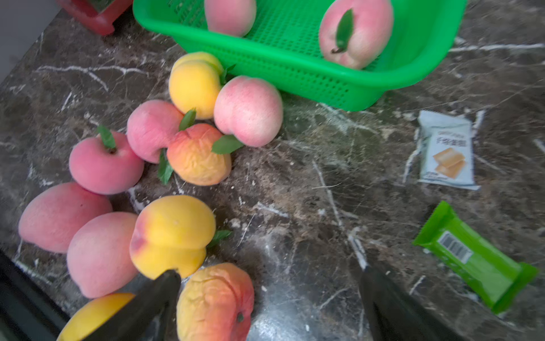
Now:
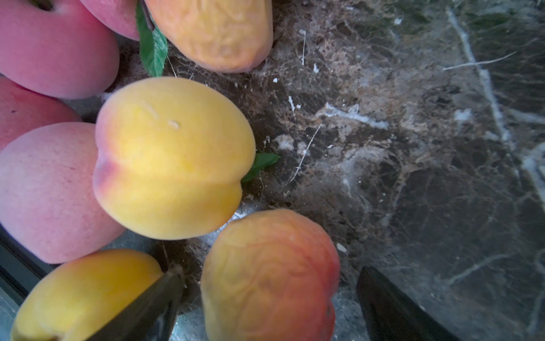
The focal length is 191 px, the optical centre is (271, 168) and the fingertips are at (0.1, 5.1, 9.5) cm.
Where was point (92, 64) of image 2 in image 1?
[129, 176]
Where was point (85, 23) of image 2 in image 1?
[131, 158]
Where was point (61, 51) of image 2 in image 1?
[116, 173]
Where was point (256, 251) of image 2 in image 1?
[207, 283]
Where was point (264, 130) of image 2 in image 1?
[224, 215]
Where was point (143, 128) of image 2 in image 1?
[161, 224]
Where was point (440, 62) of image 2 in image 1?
[311, 185]
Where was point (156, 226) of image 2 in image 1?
[158, 271]
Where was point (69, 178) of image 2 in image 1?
[114, 245]
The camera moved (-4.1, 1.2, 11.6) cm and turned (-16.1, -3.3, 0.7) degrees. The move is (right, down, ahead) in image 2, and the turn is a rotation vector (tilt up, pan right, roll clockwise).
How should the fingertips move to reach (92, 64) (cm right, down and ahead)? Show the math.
Same point in image 1: (129, 176)
Lens distortion: small, but non-square pixels can throw off triangulation
Estimated depth ≈ 14.0 cm
Right of the camera ≈ -13.2 cm
Down from the camera ≈ -7.2 cm
Offset = (right, down, depth) − fingertips = (-13.2, -7.2, 14.0) − (0.1, 5.1, 9.5) = (-13.3, -12.3, 4.5) cm
Between the fingers? no
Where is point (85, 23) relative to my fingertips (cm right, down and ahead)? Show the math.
Same point in image 1: (131, 158)
Lens distortion: small, but non-square pixels can throw off triangulation
Estimated depth ≈ 13.0 cm
Right of the camera ≈ -12.7 cm
Down from the camera ≈ -9.2 cm
Offset = (right, down, depth) − fingertips = (-12.7, -9.2, 13.0) − (0.1, 5.1, 9.5) = (-12.8, -14.3, 3.5) cm
Between the fingers? no
